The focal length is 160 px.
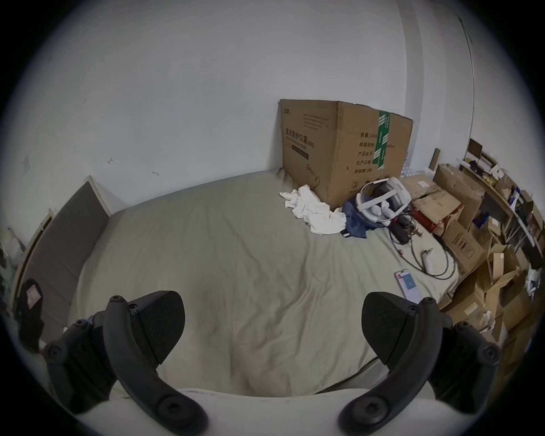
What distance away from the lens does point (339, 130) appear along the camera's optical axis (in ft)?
1.611

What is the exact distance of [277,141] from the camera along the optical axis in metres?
1.065

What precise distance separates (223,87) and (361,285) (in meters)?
1.199

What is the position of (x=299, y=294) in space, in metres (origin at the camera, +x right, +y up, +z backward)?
(0.082, -0.231, -0.452)

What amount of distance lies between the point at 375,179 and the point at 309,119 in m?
0.434

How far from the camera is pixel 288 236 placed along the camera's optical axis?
0.637m

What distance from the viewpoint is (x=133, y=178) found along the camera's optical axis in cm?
86.4

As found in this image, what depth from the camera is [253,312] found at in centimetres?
41.6

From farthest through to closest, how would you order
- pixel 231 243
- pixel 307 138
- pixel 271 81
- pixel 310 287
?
pixel 271 81, pixel 307 138, pixel 231 243, pixel 310 287

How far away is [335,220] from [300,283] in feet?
1.017

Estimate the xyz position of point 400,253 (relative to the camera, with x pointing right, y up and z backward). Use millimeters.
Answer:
(527, -142, -519)

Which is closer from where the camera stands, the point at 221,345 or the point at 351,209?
the point at 221,345

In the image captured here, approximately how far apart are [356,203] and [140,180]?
1361mm

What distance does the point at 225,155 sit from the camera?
40.04 inches

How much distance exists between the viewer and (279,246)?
0.600m

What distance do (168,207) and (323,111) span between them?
96.5 centimetres

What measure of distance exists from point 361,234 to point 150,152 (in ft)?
4.292

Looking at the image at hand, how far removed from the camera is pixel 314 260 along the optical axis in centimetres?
54.3

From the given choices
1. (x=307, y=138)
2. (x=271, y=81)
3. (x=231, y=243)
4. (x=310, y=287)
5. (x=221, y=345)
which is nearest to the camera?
(x=221, y=345)

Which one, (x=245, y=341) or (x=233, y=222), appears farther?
(x=233, y=222)

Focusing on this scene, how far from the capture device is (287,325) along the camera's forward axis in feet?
1.252

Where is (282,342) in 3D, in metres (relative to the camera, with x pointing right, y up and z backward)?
(0.025, -0.328, -0.345)

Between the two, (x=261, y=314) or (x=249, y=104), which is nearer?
(x=261, y=314)
